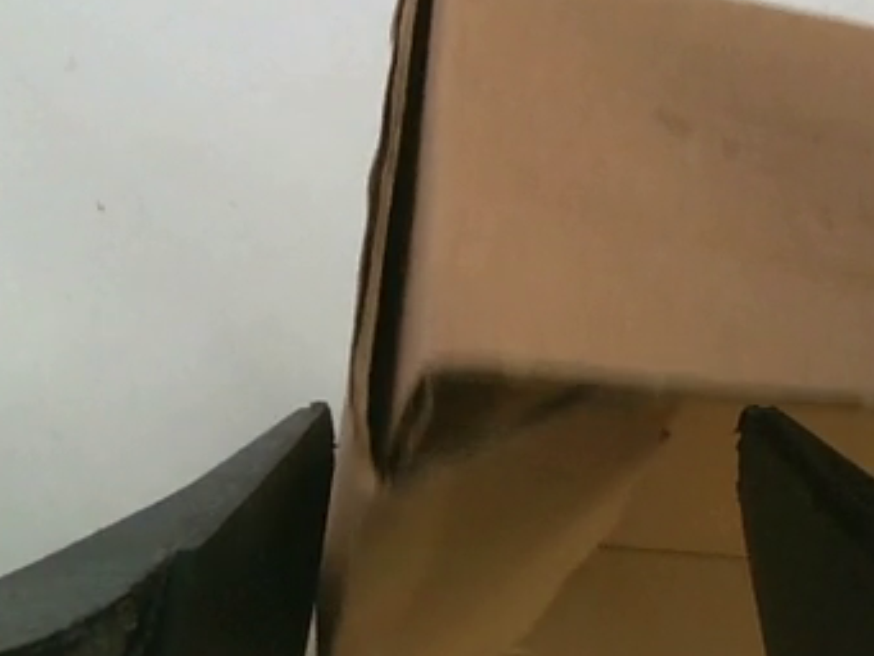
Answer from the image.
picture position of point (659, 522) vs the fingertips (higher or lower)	lower
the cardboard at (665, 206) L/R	right
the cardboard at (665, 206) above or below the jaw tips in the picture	above
